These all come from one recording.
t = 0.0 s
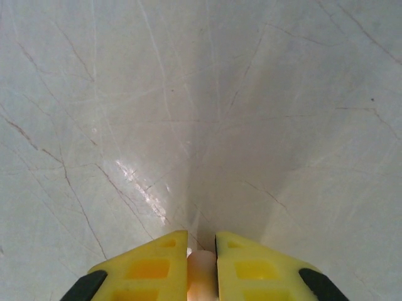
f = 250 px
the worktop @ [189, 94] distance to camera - 0.085 metres
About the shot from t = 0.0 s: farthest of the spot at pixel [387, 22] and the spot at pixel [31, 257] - The spot at pixel [31, 257]
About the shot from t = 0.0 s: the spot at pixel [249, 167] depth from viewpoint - 0.087 metres
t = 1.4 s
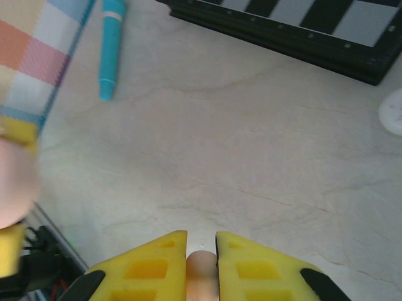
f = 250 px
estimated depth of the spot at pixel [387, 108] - 0.238 metres
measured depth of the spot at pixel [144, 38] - 0.473 metres
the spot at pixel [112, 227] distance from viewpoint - 0.428 metres
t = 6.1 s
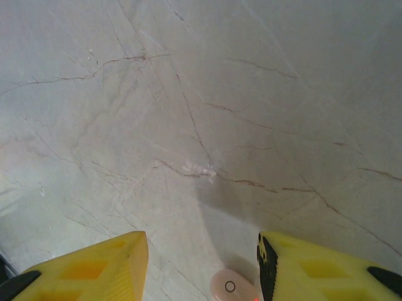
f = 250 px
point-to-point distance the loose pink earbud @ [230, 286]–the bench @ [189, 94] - 0.084 metres
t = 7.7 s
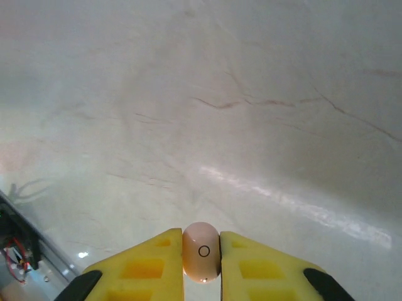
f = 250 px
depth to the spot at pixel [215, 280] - 0.164 metres
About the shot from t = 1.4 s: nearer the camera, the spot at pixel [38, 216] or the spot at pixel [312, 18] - The spot at pixel [312, 18]
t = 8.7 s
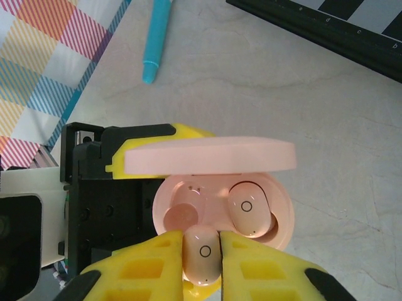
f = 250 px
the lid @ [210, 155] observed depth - 0.068 metres
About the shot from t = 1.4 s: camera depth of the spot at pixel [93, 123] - 0.507 metres
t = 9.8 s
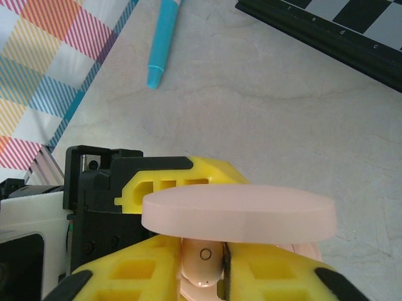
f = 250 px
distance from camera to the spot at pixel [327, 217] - 0.063 metres
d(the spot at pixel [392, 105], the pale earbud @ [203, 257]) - 0.298 metres
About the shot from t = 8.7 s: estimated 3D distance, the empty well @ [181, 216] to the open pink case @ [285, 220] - 0.042 metres
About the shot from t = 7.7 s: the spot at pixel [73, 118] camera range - 0.228 metres
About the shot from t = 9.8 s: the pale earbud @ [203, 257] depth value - 0.087 metres
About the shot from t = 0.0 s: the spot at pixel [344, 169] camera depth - 0.082 metres
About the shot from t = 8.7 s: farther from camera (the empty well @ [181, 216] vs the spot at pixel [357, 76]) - The spot at pixel [357, 76]
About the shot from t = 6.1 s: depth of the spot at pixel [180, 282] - 0.132 metres
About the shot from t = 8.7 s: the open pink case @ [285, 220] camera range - 0.095 metres
